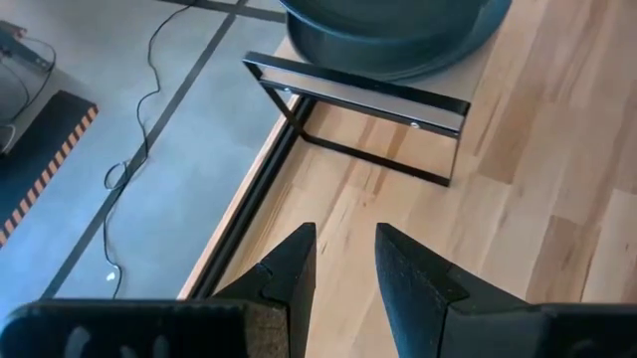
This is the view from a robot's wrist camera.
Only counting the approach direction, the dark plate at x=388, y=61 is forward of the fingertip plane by 18 cm.
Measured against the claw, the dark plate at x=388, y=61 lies right.
